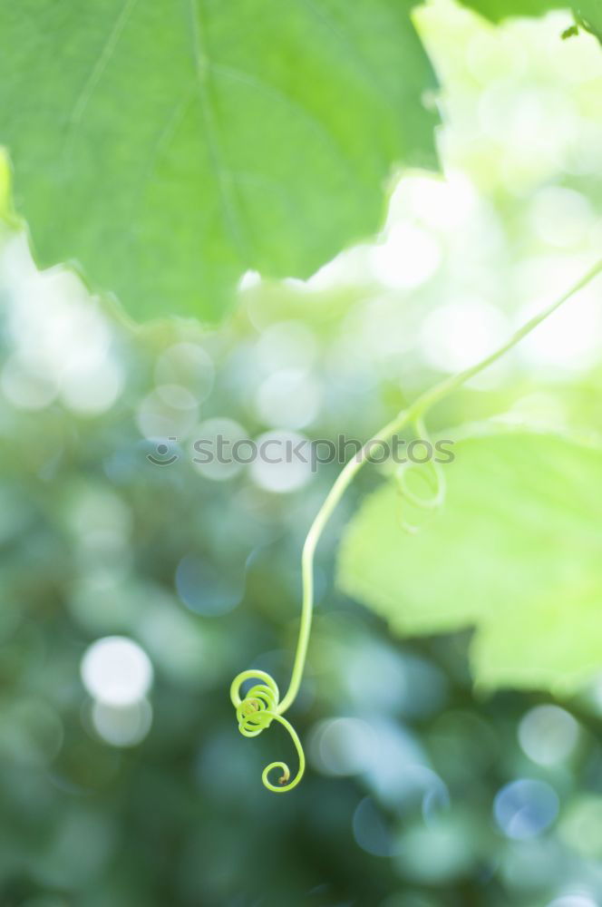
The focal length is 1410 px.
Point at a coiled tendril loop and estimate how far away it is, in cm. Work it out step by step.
Position in the image: (261, 719)
Opposite edges: (245, 671), (291, 789)
Apparent size = √((291 − 245)² + (789 − 671)²) = 127 px
True size ≈ 2.7 cm
Depth = focal length × true size / apparent size = 1410 × 2.7 / 127 = 30.0 cm
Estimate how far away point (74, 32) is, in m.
0.275
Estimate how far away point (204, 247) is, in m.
0.292
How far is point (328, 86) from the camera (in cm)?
27.6
